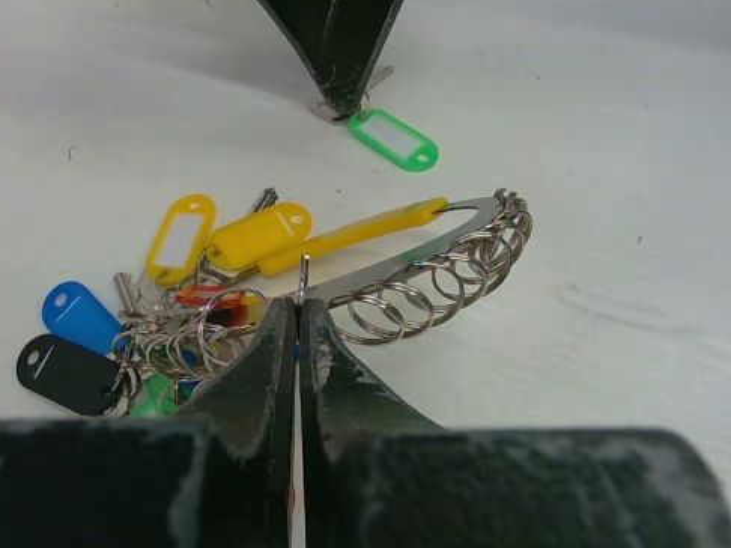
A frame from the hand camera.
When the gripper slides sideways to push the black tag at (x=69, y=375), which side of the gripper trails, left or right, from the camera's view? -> right
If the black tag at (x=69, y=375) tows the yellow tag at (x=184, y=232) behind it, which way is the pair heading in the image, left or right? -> left
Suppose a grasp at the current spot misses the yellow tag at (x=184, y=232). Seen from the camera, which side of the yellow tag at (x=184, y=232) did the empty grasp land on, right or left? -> right
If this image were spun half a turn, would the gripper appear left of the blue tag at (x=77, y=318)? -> yes
